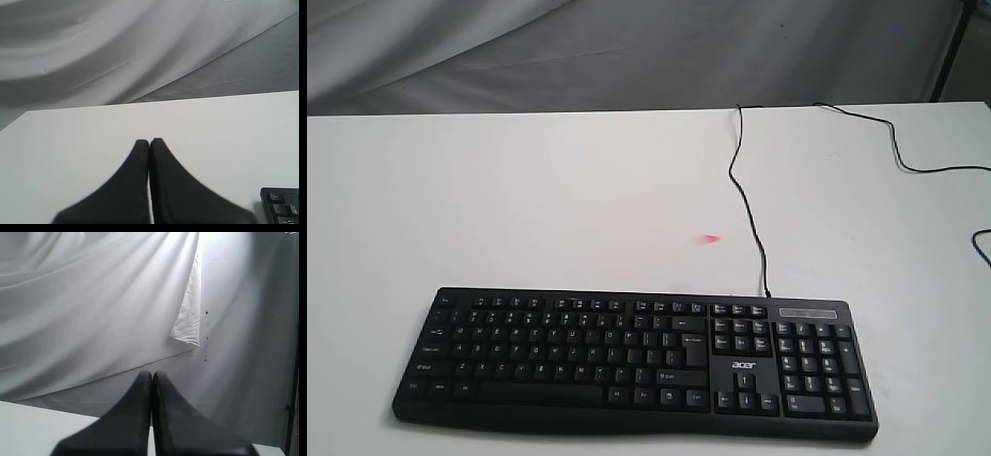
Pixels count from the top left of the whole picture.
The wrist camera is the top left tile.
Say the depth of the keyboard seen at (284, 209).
It's roughly 11.0 inches from the lens.

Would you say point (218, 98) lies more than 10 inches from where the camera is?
Yes

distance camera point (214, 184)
I'd estimate 14.0 inches.

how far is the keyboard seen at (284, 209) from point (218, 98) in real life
Looks like 13.8 inches.

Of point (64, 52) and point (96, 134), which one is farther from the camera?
Farther: point (64, 52)

